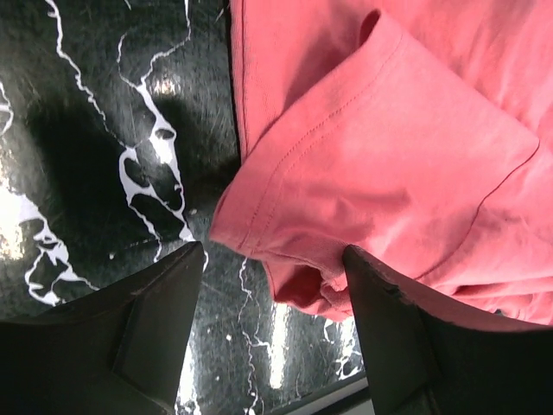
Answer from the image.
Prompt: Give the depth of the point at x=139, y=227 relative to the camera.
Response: approx. 14.7 cm

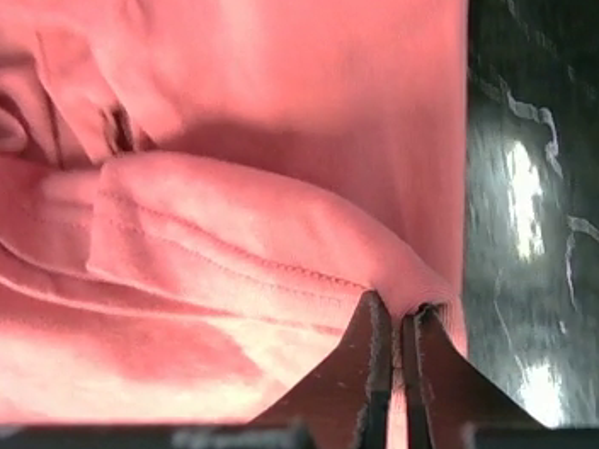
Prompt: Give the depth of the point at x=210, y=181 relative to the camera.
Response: approx. 17.1 cm

